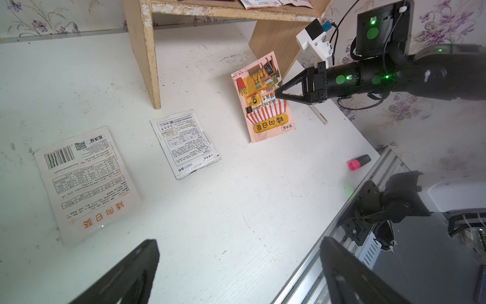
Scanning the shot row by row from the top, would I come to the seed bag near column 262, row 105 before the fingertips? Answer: Yes.
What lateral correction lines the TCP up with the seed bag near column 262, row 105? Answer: Right by 5.3 centimetres.
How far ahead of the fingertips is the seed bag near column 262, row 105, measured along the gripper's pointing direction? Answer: Approx. 33.7 centimetres.
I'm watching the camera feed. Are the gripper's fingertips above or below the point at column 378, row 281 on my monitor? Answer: Above.
